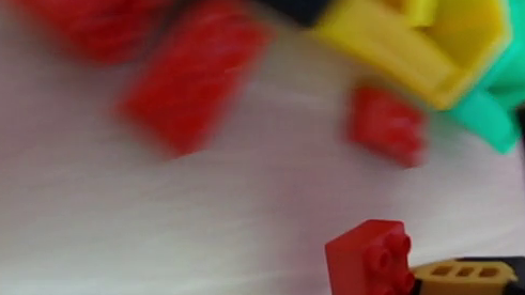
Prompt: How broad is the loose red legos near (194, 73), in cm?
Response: About 3.2 cm.

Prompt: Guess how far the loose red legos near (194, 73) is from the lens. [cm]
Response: Around 16.2 cm.

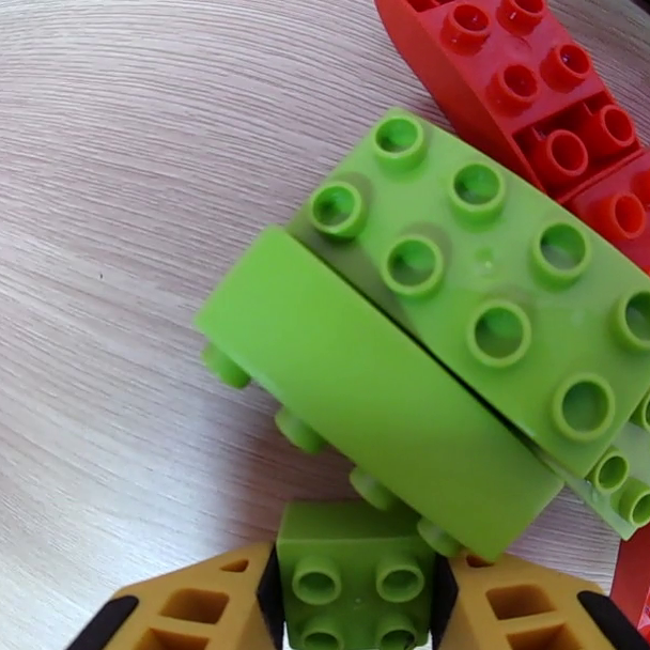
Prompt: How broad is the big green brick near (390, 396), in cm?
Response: About 1.9 cm.

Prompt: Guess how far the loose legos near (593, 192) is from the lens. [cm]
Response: Around 7.4 cm.

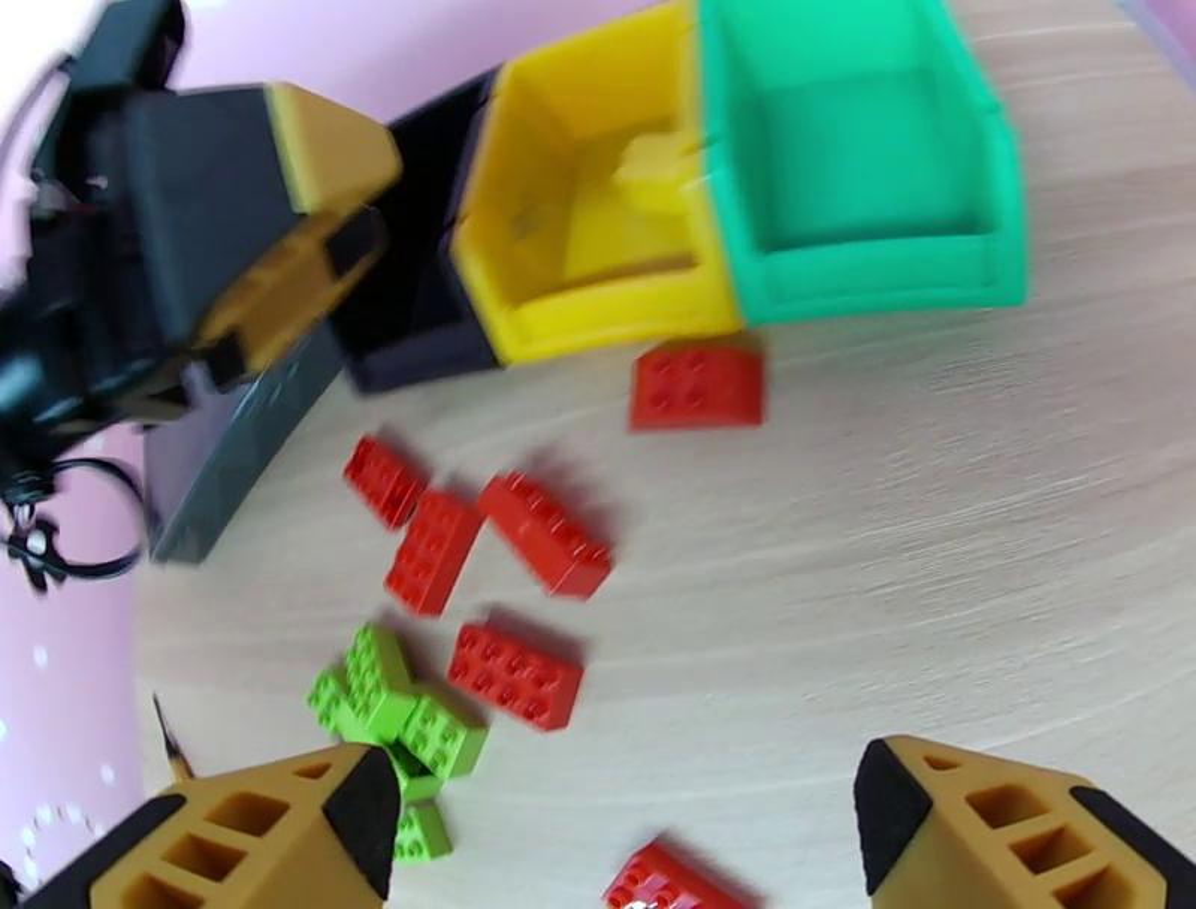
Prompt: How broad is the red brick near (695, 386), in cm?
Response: About 3.8 cm.

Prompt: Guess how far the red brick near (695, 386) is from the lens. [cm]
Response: Around 26.3 cm.

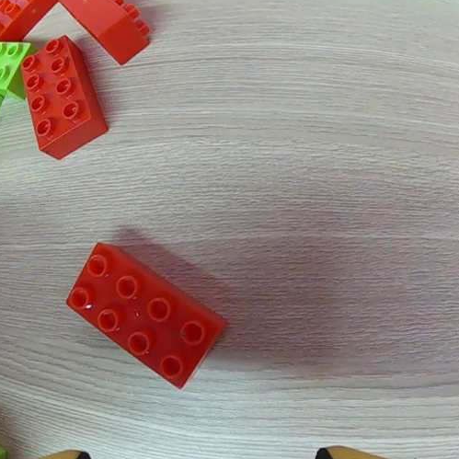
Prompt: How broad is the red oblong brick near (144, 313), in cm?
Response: About 3.3 cm.

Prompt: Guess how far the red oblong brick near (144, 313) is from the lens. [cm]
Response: Around 15.4 cm.

